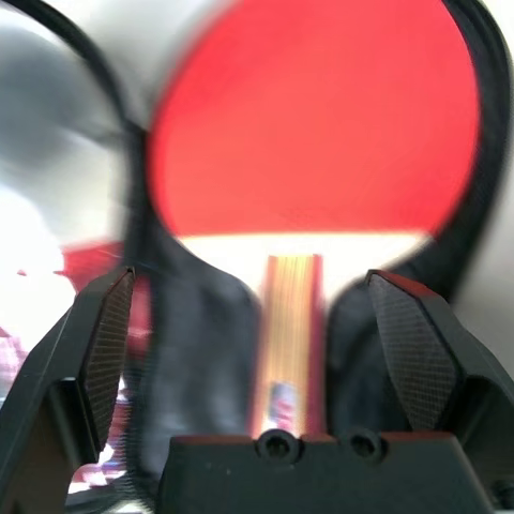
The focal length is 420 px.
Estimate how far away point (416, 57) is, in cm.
20.0
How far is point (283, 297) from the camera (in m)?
0.198
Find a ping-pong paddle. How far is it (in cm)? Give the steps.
Position in the image: (314, 138)
Edge pixels: (160, 217), (448, 217)
Apparent size = 448 − 160 = 288 px
Real size ≈ 14.3 cm
Depth = focal length × real size / apparent size = 420 × 14.3 / 288 = 20.9 cm
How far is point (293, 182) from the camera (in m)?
0.208
